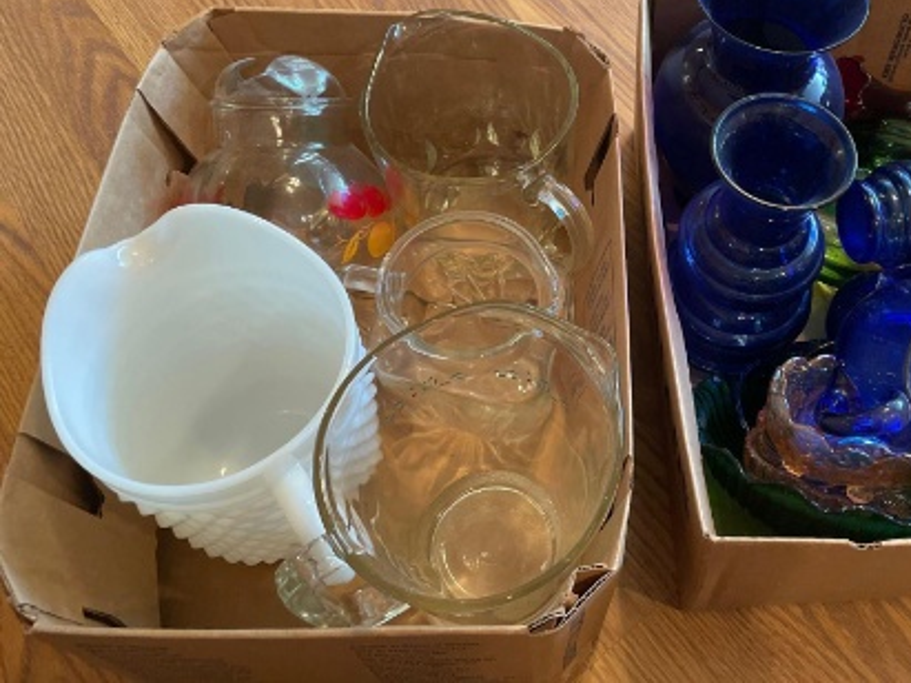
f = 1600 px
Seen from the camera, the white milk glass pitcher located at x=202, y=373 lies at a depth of 92.6 cm.
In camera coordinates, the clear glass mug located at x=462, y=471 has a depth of 91.7 cm.
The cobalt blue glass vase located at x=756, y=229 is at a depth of 92.1 cm.
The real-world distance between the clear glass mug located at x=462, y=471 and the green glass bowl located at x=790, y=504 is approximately 18.8 cm.
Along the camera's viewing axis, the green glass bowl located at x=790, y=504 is 89.2 cm out.
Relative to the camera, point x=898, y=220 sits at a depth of 96.3 cm.
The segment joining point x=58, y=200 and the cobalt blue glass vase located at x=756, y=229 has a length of 46.5 cm.
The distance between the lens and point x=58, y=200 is 104.9 cm.
